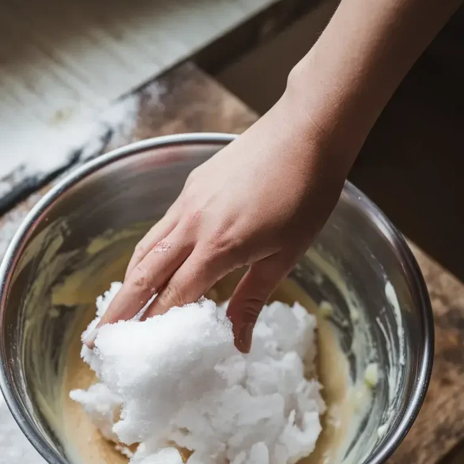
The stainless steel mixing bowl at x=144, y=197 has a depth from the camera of 23 inches.
